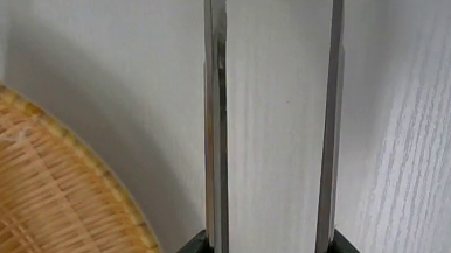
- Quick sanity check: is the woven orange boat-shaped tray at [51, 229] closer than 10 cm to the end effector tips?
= No.
